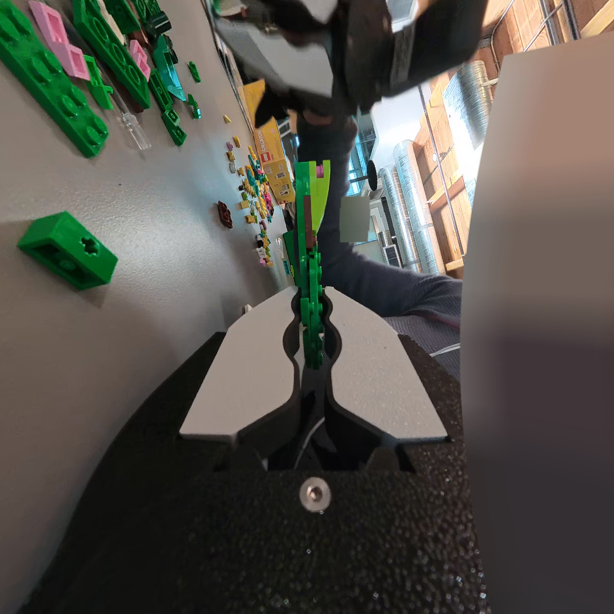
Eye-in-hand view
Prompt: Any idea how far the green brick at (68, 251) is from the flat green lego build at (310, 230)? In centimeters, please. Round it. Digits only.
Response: 8

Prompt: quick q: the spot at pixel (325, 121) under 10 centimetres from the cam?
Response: no

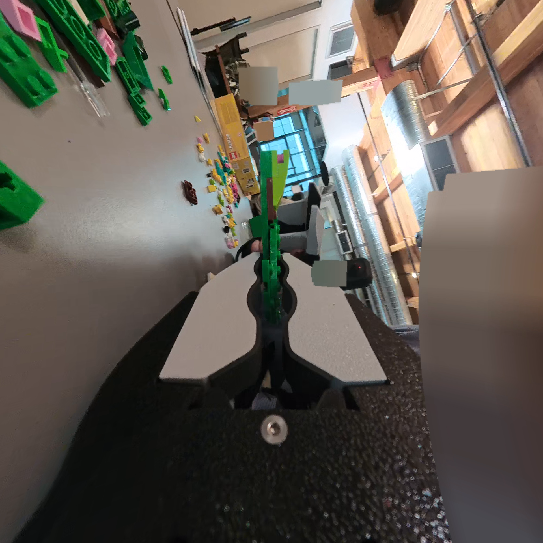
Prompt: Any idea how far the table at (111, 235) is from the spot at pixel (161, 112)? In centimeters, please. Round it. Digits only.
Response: 16

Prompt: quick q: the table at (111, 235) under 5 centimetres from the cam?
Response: no

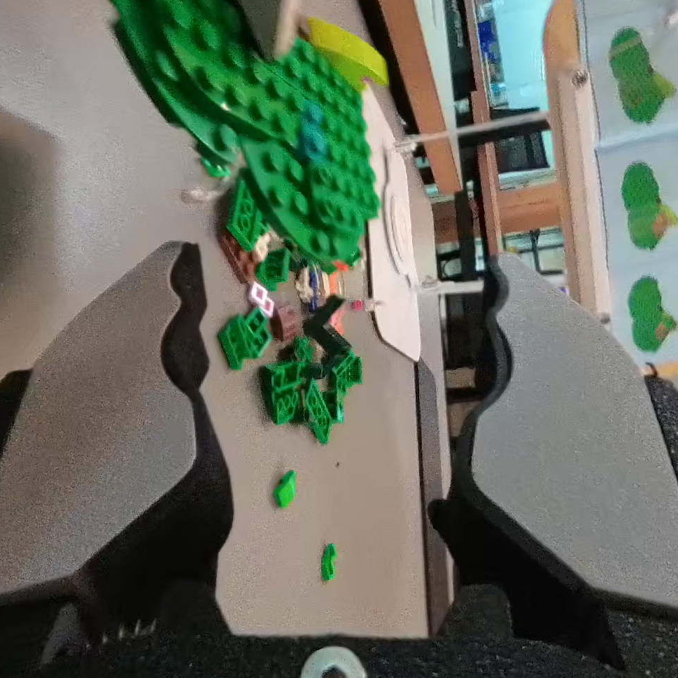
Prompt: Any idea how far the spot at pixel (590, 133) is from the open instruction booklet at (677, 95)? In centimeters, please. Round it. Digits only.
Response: 8

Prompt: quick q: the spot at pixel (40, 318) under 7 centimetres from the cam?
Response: no

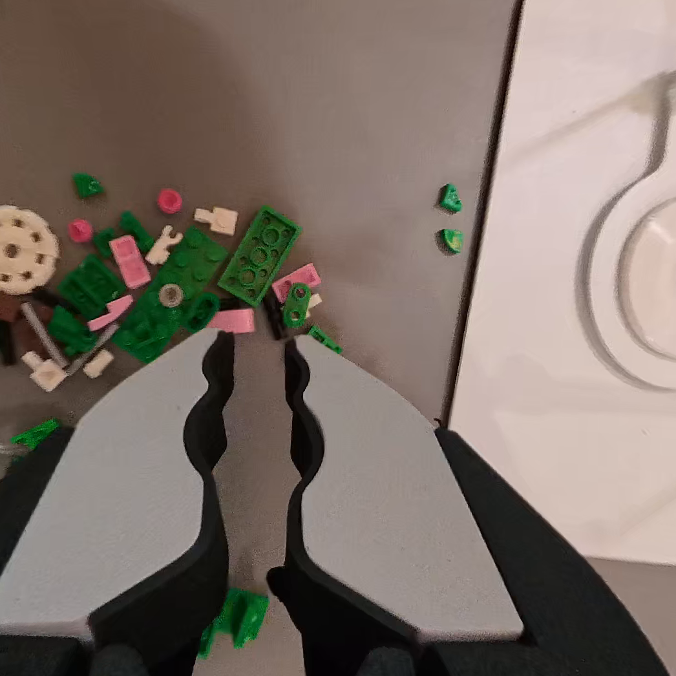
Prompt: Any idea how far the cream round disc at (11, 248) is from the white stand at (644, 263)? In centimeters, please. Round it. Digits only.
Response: 23

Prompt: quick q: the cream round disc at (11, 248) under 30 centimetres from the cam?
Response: yes

